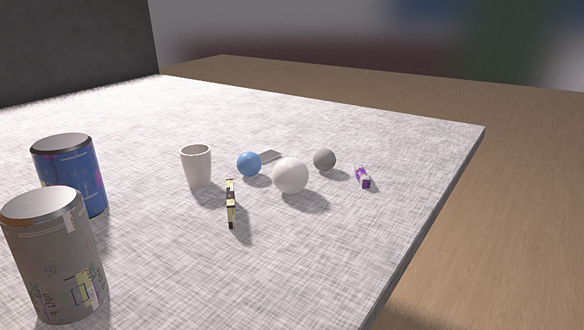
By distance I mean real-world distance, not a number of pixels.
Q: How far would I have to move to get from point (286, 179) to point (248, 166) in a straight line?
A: 9.2cm.
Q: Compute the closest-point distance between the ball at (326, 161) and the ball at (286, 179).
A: 4.7cm.
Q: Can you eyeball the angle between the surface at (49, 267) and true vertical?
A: 0 deg.
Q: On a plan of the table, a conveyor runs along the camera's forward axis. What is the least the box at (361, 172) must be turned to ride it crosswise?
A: 85 deg.
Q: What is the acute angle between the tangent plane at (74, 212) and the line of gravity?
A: 1 deg.
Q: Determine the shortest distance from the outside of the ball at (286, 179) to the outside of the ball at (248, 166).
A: 4.3cm.
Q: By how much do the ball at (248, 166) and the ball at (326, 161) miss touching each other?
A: 8.8cm.
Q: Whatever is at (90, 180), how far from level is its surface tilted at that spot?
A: 90 deg.
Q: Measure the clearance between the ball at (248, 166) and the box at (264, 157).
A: 2.7cm.
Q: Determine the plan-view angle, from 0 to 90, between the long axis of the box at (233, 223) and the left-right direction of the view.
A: 80 deg.
